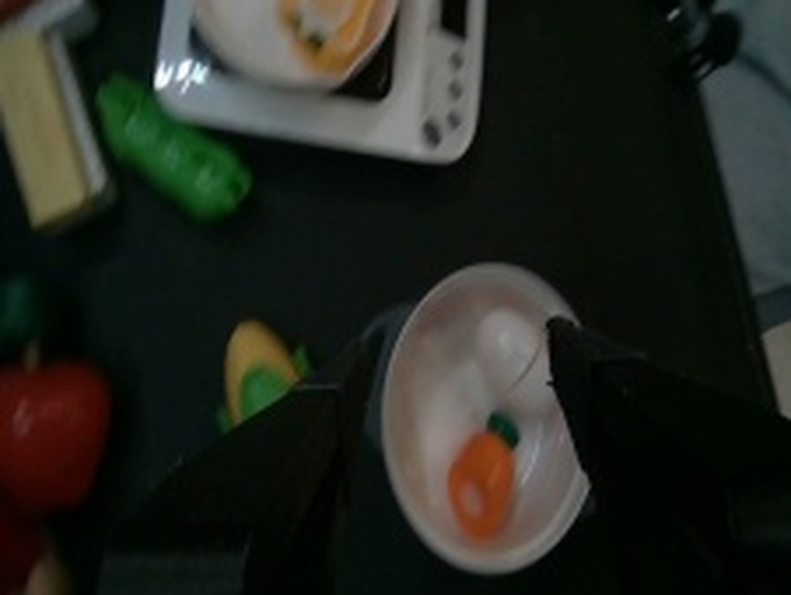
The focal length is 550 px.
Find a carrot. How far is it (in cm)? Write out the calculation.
Position in the image: (488, 484)
Endpoints: (449, 473), (512, 478)
Size in pixels = sqrt((512 - 449)**2 + (478 - 473)**2) = 63 px
True size ~ 3.4 cm
Depth = focal length * true size / size in pixels = 550 * 3.4 / 63 = 29.7 cm
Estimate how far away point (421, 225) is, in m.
0.339
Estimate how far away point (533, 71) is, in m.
0.370
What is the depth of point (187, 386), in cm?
30.0
